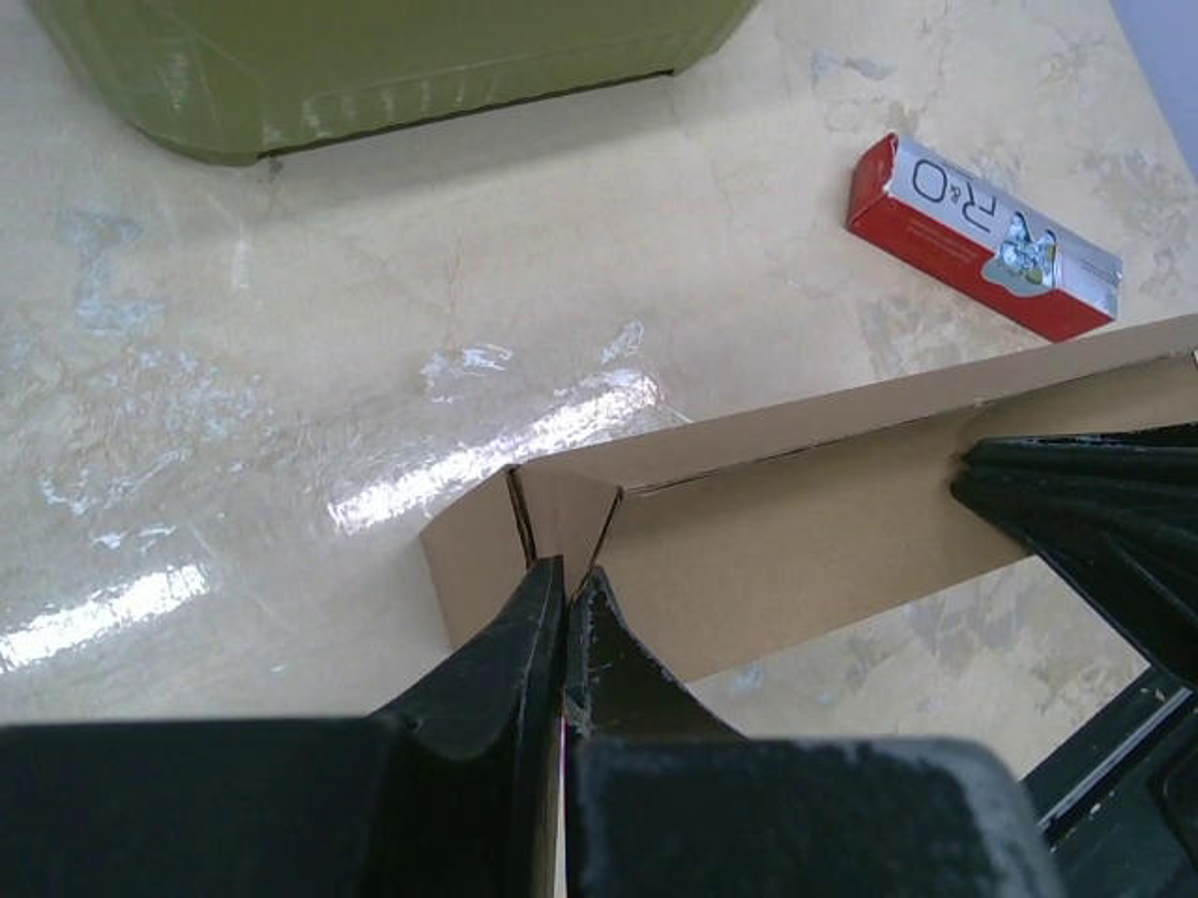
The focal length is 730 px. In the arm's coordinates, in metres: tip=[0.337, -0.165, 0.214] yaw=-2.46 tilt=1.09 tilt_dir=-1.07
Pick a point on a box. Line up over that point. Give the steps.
Box: pixel (918, 206)
Going straight down, the gripper lands at: (455, 597)
Offset right in the image ≈ 0.253 m
Offset up in the image ≈ 0.223 m
Image right, in the arm's axes = (cos(yaw), sin(yaw)) = (cos(-2.46), sin(-2.46)) = (-0.777, -0.630)
Image up, in the arm's axes = (-sin(yaw), cos(yaw)) = (0.630, -0.777)
Move = offset right × image right + offset up × image up = 0.253 × (-0.777, -0.630) + 0.223 × (0.630, -0.777) = (-0.056, -0.333) m
Goal = tip + move = (0.337, -0.165) + (-0.056, -0.333) = (0.281, -0.498) m
Length of the move = √((-0.056)² + (-0.333)²) = 0.338 m
Lined up before the move (within 0.02 m)? 0.338 ≥ 0.02, so no
